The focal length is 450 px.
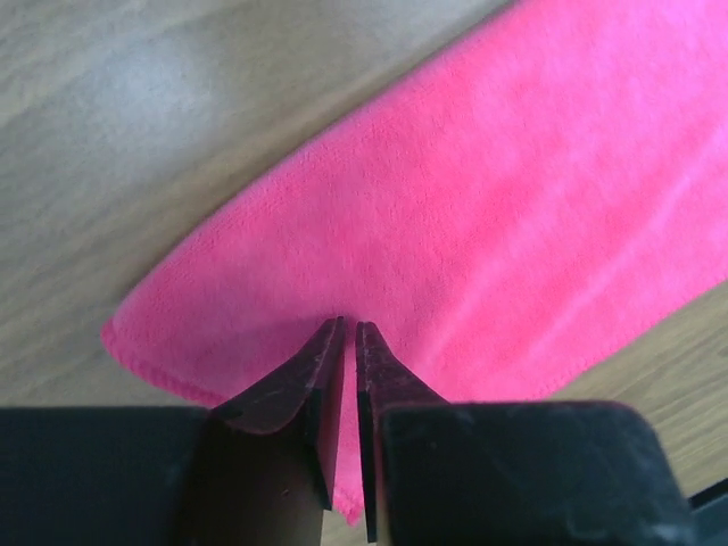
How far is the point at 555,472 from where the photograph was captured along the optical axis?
0.102ft

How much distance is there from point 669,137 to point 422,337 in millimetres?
110

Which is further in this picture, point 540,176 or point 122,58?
point 540,176

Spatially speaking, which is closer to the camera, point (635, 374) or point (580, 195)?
point (580, 195)

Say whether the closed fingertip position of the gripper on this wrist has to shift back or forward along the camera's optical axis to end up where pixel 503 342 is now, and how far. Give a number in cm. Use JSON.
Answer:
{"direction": "forward", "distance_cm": 2.4}

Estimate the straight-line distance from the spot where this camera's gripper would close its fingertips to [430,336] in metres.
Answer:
0.031

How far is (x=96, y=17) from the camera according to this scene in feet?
0.356

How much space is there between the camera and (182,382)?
144 mm

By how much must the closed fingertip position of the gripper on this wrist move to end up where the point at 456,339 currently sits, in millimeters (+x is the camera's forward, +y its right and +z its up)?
(17, 39, -6)

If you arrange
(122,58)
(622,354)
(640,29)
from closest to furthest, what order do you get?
1. (122,58)
2. (640,29)
3. (622,354)

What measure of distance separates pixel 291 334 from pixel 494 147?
0.089 meters

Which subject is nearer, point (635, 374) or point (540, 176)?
point (540, 176)

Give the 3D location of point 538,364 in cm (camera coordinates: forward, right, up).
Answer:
(18.3, 7.1, -3.5)

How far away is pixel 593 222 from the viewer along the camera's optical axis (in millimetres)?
160

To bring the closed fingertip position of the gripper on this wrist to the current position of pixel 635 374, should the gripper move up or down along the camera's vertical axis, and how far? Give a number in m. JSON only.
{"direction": "down", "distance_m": 0.029}

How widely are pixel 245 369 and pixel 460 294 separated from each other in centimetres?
7.8

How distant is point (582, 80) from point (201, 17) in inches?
4.41

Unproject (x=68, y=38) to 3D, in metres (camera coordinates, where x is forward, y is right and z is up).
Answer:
(0.109, -0.074, 0.060)

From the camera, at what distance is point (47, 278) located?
0.433ft

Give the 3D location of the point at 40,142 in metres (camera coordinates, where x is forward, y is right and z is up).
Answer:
(0.117, -0.087, 0.036)

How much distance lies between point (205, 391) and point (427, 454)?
0.126 m

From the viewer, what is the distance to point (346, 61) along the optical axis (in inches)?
4.92

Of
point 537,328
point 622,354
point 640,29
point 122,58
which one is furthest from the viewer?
point 622,354

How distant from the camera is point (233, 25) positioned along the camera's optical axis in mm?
115

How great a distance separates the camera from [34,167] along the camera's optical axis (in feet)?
0.390

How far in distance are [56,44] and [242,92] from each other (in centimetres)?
4.5

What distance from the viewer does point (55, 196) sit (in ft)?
0.404
